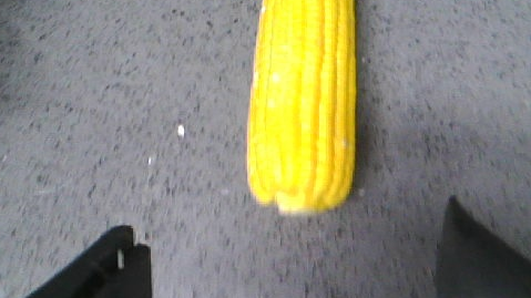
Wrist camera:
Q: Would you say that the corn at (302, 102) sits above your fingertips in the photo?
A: Yes.
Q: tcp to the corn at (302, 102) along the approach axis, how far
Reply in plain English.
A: In the gripper's forward direction, the gap from the tips to the corn at (302, 102) measures 13.7 centimeters.
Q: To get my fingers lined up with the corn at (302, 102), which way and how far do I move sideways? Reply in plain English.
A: The lateral offset of the corn at (302, 102) from the gripper fingertips is 0.6 centimeters to the right.
